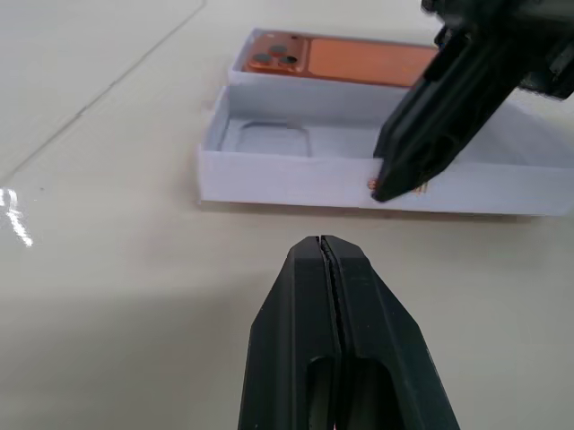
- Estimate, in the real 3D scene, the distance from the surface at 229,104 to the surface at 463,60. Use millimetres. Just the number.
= 130
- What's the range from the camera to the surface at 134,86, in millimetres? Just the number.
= 228
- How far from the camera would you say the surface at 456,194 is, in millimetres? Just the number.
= 144
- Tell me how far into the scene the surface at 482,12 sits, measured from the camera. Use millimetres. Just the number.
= 114
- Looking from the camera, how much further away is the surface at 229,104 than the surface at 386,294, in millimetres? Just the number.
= 141
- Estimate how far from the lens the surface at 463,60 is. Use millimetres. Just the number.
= 125
